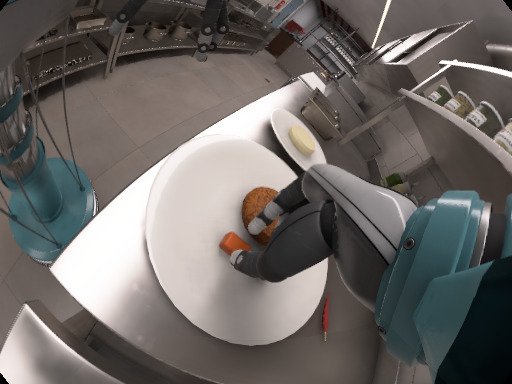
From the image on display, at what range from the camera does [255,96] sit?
2.482m

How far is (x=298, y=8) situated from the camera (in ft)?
11.788

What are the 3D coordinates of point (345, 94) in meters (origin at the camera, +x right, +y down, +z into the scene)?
(0.515, -0.561, 0.901)

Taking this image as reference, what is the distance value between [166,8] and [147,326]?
2885 mm

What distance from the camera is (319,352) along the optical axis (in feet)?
0.674

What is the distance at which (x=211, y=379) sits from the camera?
115 mm

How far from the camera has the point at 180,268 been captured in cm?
14.4

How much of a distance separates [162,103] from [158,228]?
1.599 metres

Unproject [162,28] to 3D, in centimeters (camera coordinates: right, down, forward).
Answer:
(-102.4, -179.1, 133.0)

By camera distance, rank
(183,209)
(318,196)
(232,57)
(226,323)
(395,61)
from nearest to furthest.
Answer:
(318,196), (226,323), (183,209), (395,61), (232,57)

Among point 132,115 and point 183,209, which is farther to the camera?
point 132,115

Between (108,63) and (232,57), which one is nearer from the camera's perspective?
(108,63)

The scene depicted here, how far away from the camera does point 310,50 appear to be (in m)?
6.245

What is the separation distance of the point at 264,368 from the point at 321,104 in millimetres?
720

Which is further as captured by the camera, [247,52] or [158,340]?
[247,52]

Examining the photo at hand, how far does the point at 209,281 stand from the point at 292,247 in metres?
0.110

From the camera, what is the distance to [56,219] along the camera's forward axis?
418mm

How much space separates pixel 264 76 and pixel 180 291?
12.706 feet

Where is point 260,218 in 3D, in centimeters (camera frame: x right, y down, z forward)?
(0.4, 2.5, 17.9)

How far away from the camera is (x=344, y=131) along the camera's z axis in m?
0.993

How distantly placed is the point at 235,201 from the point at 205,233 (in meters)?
0.060

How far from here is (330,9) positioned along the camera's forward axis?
376.9cm

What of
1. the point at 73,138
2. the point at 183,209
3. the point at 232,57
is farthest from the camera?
the point at 232,57
